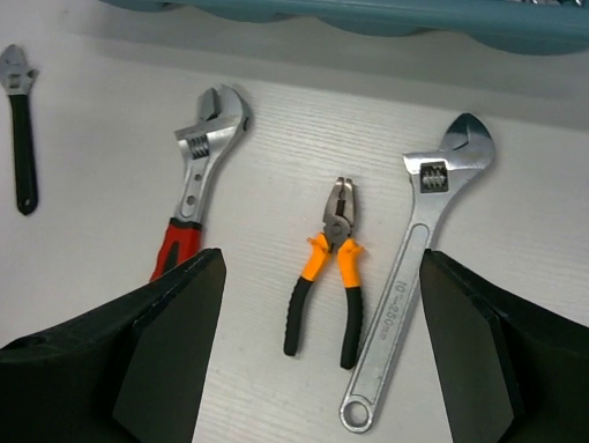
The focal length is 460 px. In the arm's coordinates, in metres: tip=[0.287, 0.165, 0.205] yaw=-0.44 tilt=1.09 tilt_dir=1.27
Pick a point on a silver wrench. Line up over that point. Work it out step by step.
Silver wrench: pixel (440, 174)
Where the gripper would land: (395, 280)
Error right in the picture ≈ 0.036 m
Error up in the picture ≈ 0.076 m
Picture right, in the arm's axes = (cos(yaw), sin(yaw)) = (cos(-0.44), sin(-0.44)) = (0.905, -0.426)
Picture up, in the arm's axes = (-sin(yaw), cos(yaw)) = (0.426, 0.905)
Move = error right × picture right + error up × picture up = 0.036 × (0.905, -0.426) + 0.076 × (0.426, 0.905) = (0.065, 0.053) m
Target = tip + move = (0.287, 0.165) + (0.065, 0.053) = (0.352, 0.218) m
Distance to move = √(0.065² + 0.053²) = 0.084 m
Already lined up (within 0.02 m)? 0.084 ≥ 0.02, so no
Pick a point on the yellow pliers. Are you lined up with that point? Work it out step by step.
Yellow pliers: pixel (335, 238)
Where the gripper would land: (395, 280)
Error right in the picture ≈ -0.044 m
Error up in the picture ≈ 0.031 m
Picture right, in the arm's axes = (cos(yaw), sin(yaw)) = (cos(-0.44), sin(-0.44)) = (0.905, -0.426)
Picture up, in the arm's axes = (-sin(yaw), cos(yaw)) = (0.426, 0.905)
Move = error right × picture right + error up × picture up = -0.044 × (0.905, -0.426) + 0.031 × (0.426, 0.905) = (-0.027, 0.047) m
Target = tip + move = (0.287, 0.165) + (-0.027, 0.047) = (0.260, 0.212) m
Distance to move = √((-0.027)² + 0.047²) = 0.054 m
Lined up (within 0.02 m)? 0.054 ≥ 0.02, so no
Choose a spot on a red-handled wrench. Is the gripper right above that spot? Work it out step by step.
Red-handled wrench: pixel (206, 140)
Where the gripper would land: (395, 280)
Error right in the picture ≈ -0.156 m
Error up in the picture ≈ 0.121 m
Picture right, in the arm's axes = (cos(yaw), sin(yaw)) = (cos(-0.44), sin(-0.44)) = (0.905, -0.426)
Picture up, in the arm's axes = (-sin(yaw), cos(yaw)) = (0.426, 0.905)
Move = error right × picture right + error up × picture up = -0.156 × (0.905, -0.426) + 0.121 × (0.426, 0.905) = (-0.090, 0.176) m
Target = tip + move = (0.287, 0.165) + (-0.090, 0.176) = (0.197, 0.341) m
Distance to move = √((-0.090)² + 0.176²) = 0.198 m
Lined up (within 0.02 m)? 0.198 ≥ 0.02, so no
